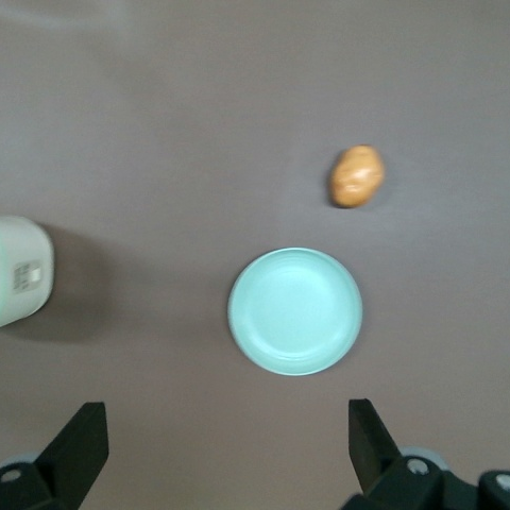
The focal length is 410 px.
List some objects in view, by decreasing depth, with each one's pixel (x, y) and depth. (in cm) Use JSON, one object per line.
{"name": "turquoise plate", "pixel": [294, 311], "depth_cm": 64.3}
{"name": "brown potato", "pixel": [359, 171], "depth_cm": 58.4}

